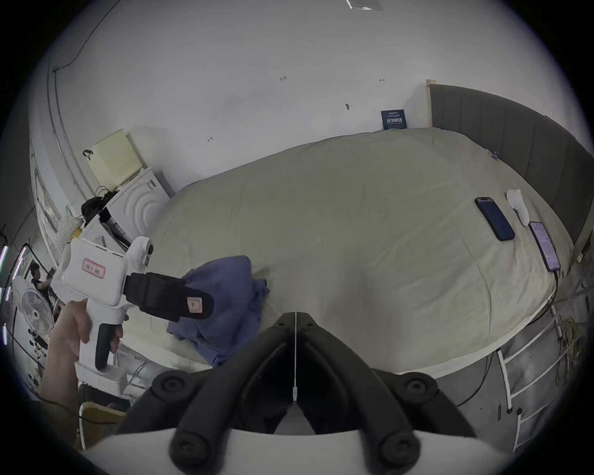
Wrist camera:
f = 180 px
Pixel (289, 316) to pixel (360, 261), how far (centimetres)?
approx. 25.4 cm
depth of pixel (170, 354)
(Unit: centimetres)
approx. 28.9 cm
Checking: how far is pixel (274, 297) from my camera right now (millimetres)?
approx. 320 mm
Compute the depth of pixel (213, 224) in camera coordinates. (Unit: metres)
approx. 0.586 m
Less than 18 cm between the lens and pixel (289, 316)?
yes
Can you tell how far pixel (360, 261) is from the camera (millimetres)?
approx. 320 mm
